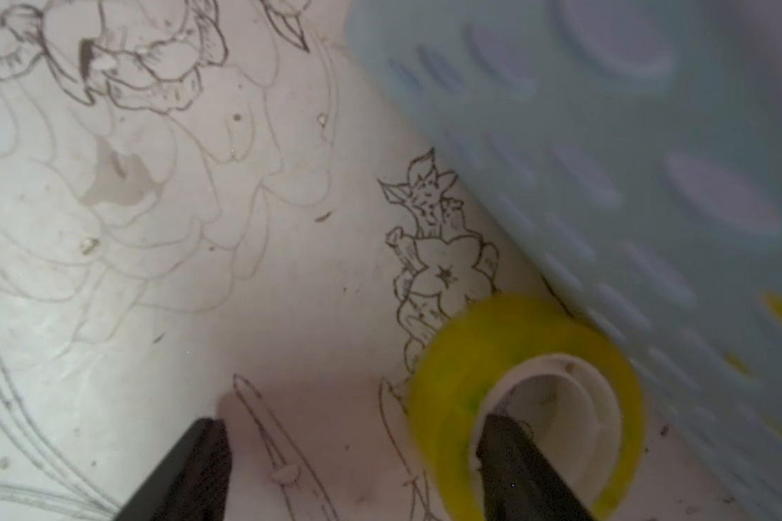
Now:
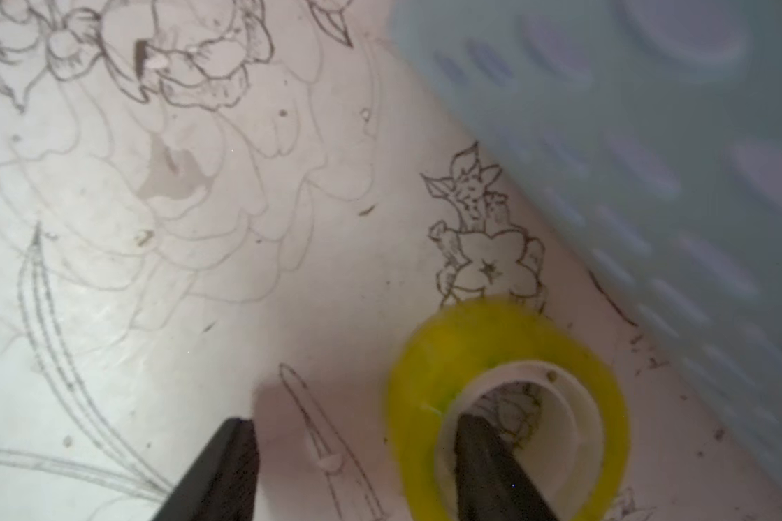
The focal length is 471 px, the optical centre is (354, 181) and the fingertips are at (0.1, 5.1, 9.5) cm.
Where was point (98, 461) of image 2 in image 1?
[38, 482]
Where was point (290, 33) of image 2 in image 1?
[245, 35]
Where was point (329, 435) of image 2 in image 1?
[284, 445]
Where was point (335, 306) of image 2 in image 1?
[291, 314]
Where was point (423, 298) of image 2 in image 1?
[380, 304]
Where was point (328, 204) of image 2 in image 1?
[283, 211]
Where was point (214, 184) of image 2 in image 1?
[164, 190]
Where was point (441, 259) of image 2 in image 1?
[398, 265]
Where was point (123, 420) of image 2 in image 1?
[65, 438]
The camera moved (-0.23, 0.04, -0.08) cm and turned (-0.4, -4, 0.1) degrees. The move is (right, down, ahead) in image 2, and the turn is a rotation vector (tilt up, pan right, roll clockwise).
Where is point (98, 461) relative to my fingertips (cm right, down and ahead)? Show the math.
In image 1: (38, 482)
Lens distortion: small
Without the rotation = (38, 482) rotated by (0.4, 4, -0.1) degrees = (85, 465)
Shift in x = 85 - 98 = -13 px
Pixels from centre = 85 - 354 = -269 px
Depth = (focal length * move right - pixels from centre * move ahead) / shift = (471 * (-0.23) - (-269) * (-0.08)) / (-13) = (-108.33 - 21.52) / (-13) = -129.85 / (-13) = 10.0 cm
Right of the camera ≈ -5.4 cm
Down from the camera ≈ 5.6 cm
Offset = (right, down, depth) - fingertips = (-5.4, 5.6, 10.0) - (0.1, 5.1, 9.5) = (-5.5, 0.5, 0.5) cm
Between the fingers? no
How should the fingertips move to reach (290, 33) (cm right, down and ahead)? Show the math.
In image 1: (245, 35)
Lens distortion: small
Without the rotation = (245, 35) rotated by (0.4, 4, -0.1) degrees = (279, 34)
Shift in x = 279 - 290 = -11 px
Pixels from centre = 279 - 354 = -75 px
Depth = (focal length * move right - pixels from centre * move ahead) / shift = (471 * (-0.23) - (-75) * (-0.08)) / (-11) = (-108.33 - 6) / (-11) = -114.33 / (-11) = 10.4 cm
Right of the camera ≈ -1.4 cm
Down from the camera ≈ -3.1 cm
Offset = (right, down, depth) - fingertips = (-1.4, -3.1, 10.4) - (0.1, 5.1, 9.5) = (-1.5, -8.2, 0.9) cm
Between the fingers? no
